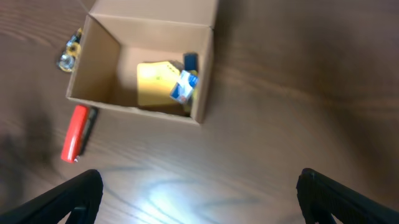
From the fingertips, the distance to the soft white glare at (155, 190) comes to twenty-nine centimetres.
